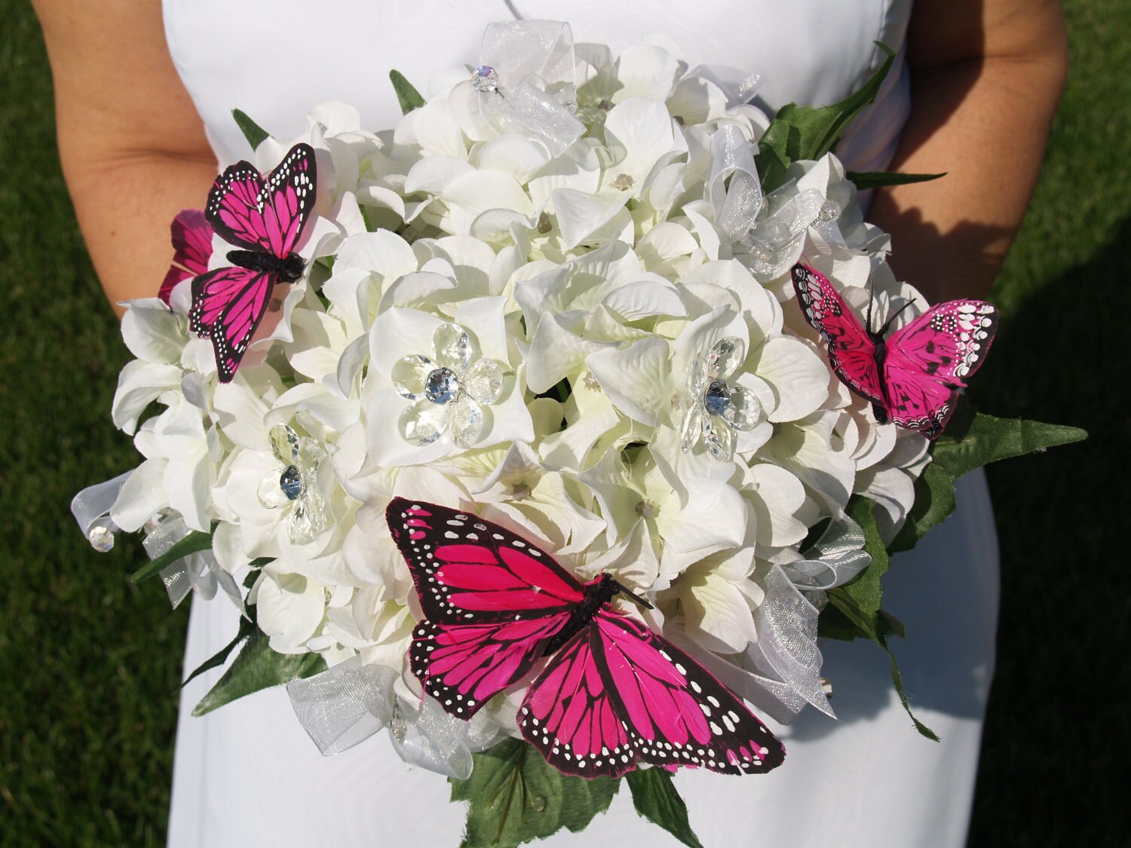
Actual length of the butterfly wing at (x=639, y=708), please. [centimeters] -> 7.3 centimeters
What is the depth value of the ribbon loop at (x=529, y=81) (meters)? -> 0.470 meters
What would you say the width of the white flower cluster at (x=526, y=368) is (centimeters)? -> 23.2 centimeters
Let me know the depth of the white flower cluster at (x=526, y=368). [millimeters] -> 407 millimeters
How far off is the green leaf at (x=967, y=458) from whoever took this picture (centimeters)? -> 48.6 centimeters
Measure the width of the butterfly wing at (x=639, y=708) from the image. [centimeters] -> 4.1 centimeters
